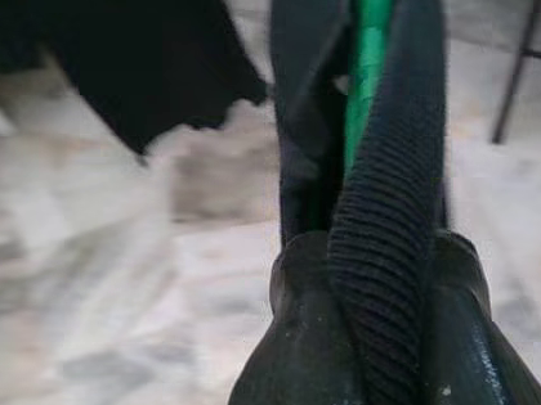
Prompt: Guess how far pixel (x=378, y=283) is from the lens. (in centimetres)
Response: 6.1

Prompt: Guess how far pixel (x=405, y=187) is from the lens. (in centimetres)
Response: 6.7

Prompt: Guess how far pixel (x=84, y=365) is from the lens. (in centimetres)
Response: 99.1

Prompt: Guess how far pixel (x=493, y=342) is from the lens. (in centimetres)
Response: 5.7

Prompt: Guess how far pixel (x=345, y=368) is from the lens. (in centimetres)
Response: 5.5

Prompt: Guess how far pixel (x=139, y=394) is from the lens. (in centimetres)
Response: 92.5

